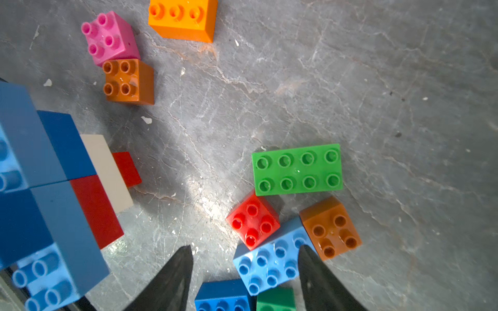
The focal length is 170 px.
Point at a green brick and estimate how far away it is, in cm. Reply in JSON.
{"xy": [305, 170], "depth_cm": 12.8}
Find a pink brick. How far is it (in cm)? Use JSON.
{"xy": [108, 33], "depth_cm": 14.3}
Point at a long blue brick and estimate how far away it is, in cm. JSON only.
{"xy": [267, 266], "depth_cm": 13.7}
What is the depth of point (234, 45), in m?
0.148
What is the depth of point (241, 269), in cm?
14.0
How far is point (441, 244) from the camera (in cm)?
13.6
